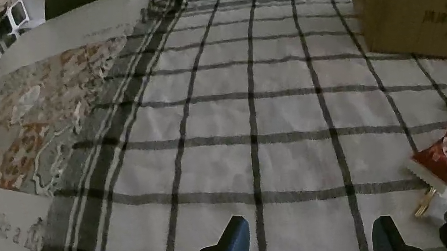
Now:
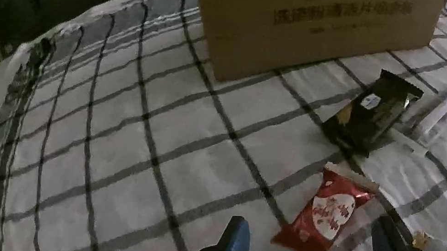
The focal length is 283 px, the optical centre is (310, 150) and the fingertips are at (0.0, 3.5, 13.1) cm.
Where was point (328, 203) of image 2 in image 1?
out of view
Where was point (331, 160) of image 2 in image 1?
out of view
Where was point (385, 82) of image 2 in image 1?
out of view
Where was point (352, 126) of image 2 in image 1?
out of view
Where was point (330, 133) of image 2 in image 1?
out of view
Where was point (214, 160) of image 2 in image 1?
[368, 101]
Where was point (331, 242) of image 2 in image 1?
out of view
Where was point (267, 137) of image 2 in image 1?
[407, 96]
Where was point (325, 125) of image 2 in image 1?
out of view
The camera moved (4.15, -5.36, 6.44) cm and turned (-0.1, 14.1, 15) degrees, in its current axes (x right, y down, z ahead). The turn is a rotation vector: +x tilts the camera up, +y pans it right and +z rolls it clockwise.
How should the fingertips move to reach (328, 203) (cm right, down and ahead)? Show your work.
In image 1: out of view, so can't triangulate
Depth ~ 14.3 cm
Right of the camera = (x - centre x) * depth / focal length = (328 - 310) * 14.3 / 283 = 0.9 cm
Down from the camera = (y - centre y) * depth / focal length = (203 - 150) * 14.3 / 283 = 2.7 cm
From the fingertips = (right, down, depth) - fingertips = (0.9, 2.7, 14.3) - (0.0, 3.5, 13.1) = (0.9, -0.8, 1.2) cm
Would the fingertips close on that exact spot? maybe
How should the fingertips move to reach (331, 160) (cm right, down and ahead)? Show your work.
In image 1: out of view, so can't triangulate
Depth ~ 18.2 cm
Right of the camera = (x - centre x) * depth / focal length = (331 - 310) * 18.2 / 283 = 1.4 cm
Down from the camera = (y - centre y) * depth / focal length = (160 - 150) * 18.2 / 283 = 0.6 cm
From the fingertips = (right, down, depth) - fingertips = (1.4, 0.6, 18.2) - (0.0, 3.5, 13.1) = (1.4, -2.9, 5.1) cm
Would the fingertips close on that exact spot? no
